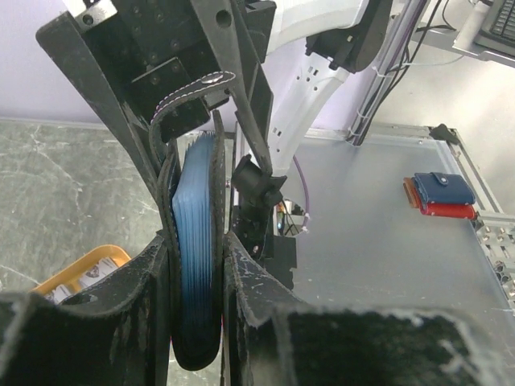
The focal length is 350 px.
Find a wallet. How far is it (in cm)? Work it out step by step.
Location: (442, 188)
Endpoints: (416, 187), (470, 189)
Size in pixels = √((470 - 416)² + (189 - 187)²) = 54 px
Actual size ≈ 11.2 cm
Depth = focal length · actual size / size in pixels = 350 · 11.2 / 54 = 72.6 cm
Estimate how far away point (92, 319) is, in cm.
4.7
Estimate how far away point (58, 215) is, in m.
0.691
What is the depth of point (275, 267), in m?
0.633
